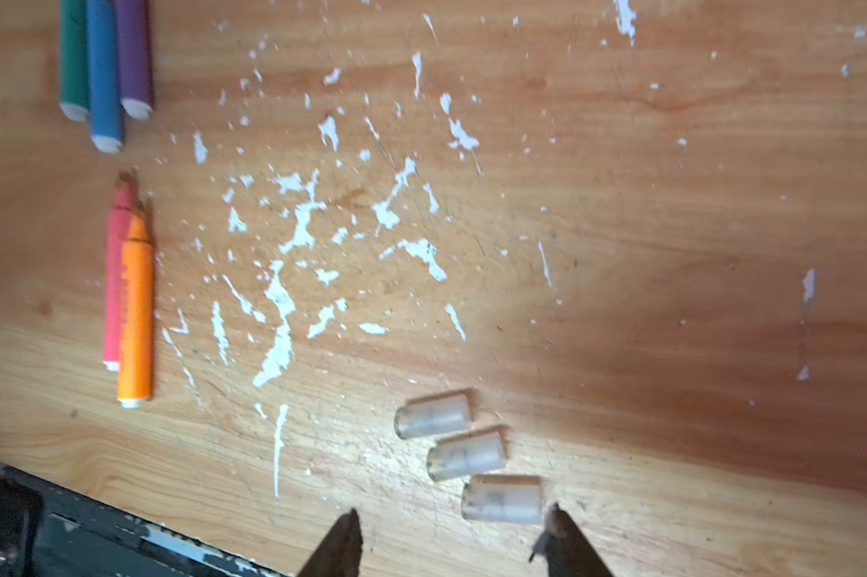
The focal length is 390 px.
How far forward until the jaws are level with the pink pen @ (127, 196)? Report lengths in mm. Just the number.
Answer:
202
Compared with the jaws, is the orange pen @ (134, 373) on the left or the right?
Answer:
left
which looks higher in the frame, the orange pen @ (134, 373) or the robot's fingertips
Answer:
the orange pen @ (134, 373)
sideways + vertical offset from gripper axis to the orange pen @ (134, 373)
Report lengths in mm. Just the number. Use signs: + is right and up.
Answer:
(-199, -56)
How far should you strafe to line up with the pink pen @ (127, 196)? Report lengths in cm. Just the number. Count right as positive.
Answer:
-21.4
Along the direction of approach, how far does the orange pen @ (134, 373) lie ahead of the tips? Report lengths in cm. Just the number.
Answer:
14.2
